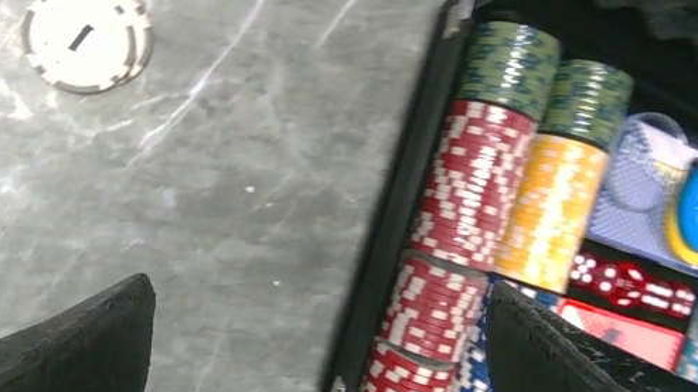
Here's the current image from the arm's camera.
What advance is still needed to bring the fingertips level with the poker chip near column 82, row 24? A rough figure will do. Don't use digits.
twelve centimetres
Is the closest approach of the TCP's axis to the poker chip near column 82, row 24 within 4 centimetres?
no
